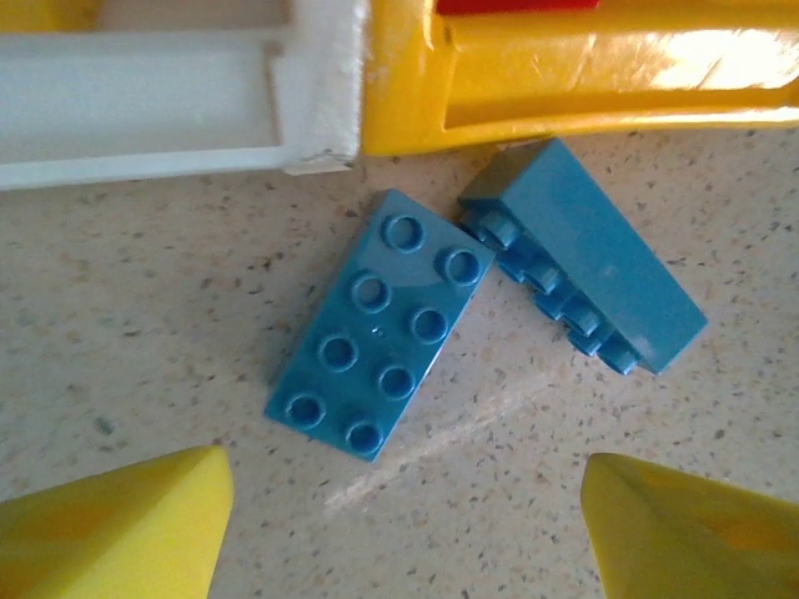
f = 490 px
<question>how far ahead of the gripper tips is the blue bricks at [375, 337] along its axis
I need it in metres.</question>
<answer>Around 0.033 m.</answer>
